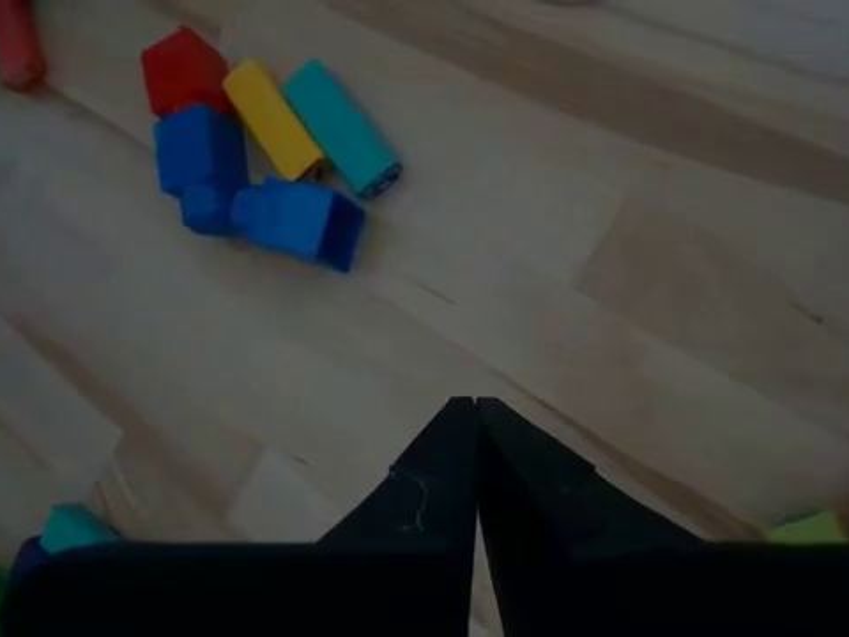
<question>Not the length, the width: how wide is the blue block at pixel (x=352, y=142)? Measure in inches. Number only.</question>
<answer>1.0</answer>
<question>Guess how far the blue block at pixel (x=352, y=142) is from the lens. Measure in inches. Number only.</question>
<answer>10.5</answer>
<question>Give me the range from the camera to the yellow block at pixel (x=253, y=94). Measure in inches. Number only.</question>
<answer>11.3</answer>
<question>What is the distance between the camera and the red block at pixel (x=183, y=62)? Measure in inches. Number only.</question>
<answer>11.3</answer>
